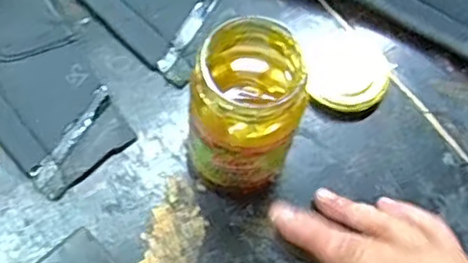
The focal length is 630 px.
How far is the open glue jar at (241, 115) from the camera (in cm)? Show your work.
Edge pixels: (247, 16), (247, 193)
Real span ≈ 9.9 cm
Span in pixels = 193 − 16 = 177 px
Distance = focal length × real span ÷ span in pixels = 630 × 9.9 ÷ 177 = 35.2 cm
